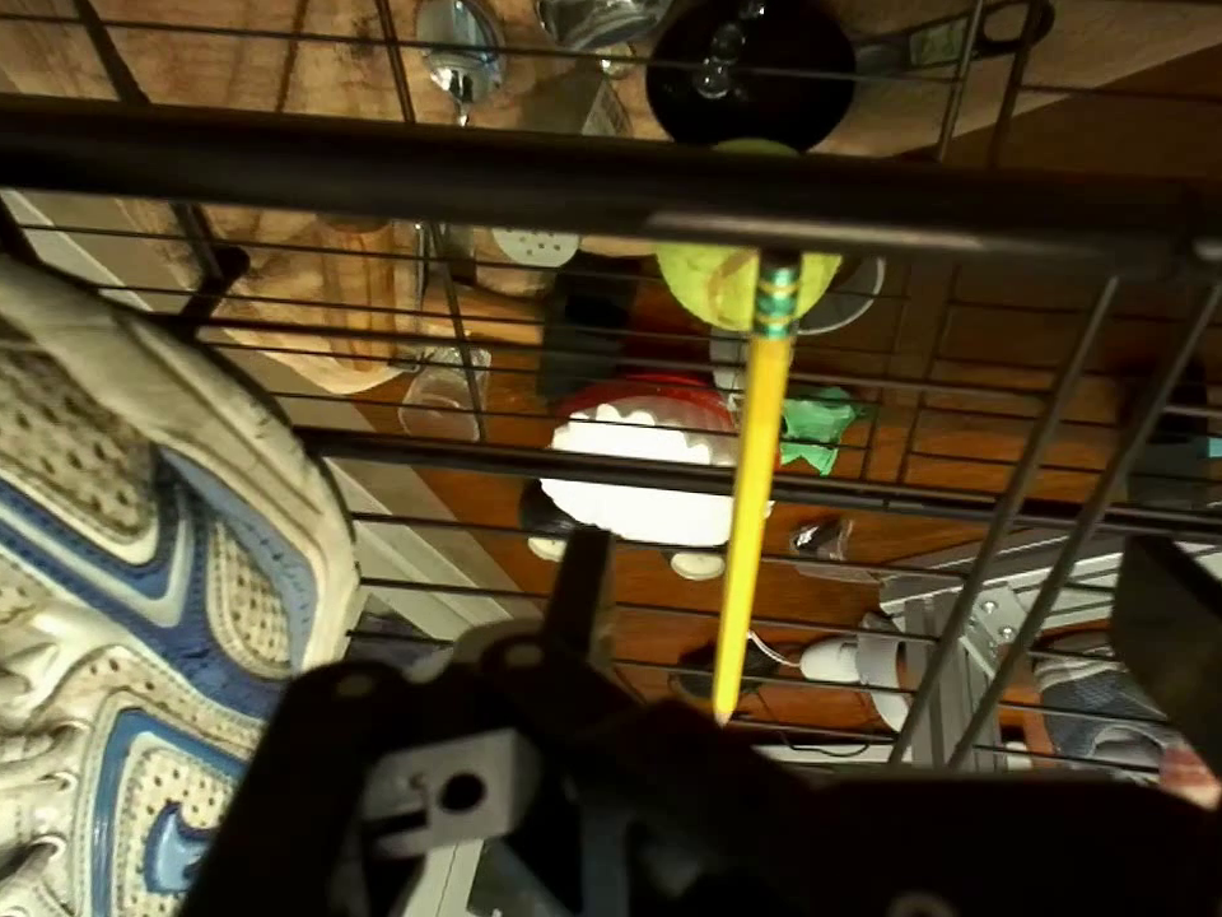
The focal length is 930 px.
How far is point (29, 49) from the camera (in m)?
0.473
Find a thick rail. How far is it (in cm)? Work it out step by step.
Pixel: (500, 177)
Endpoints: (673, 241), (681, 149)
Apparent size = sqrt((681 - 673)^2 + (241 - 149)^2) = 92 px
Real size ≈ 1.3 cm
Distance = focal length * real size / apparent size = 930 * 1.3 / 92 = 13.1 cm
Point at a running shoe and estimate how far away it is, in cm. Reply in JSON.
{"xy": [91, 572], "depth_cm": 15.0}
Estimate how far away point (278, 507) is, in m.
0.176
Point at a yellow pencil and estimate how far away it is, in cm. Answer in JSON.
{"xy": [756, 445], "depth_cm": 18.1}
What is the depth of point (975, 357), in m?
0.559
